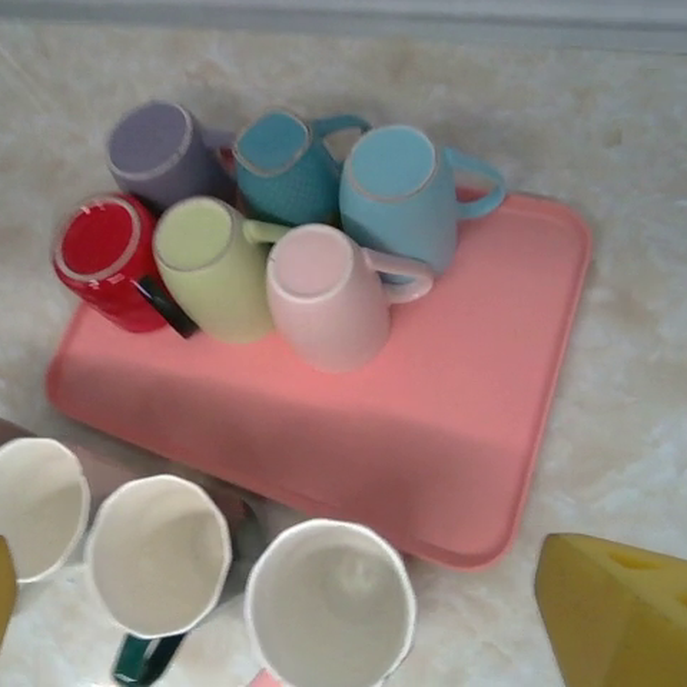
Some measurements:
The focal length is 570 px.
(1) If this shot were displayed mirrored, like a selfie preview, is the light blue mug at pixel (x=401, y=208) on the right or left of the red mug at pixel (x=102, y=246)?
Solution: Left
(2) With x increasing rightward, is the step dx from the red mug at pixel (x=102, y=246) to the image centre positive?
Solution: Yes
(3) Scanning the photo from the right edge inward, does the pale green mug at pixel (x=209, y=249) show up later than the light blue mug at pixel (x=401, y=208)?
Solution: Yes
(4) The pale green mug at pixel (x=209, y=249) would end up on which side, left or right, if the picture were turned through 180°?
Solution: Right
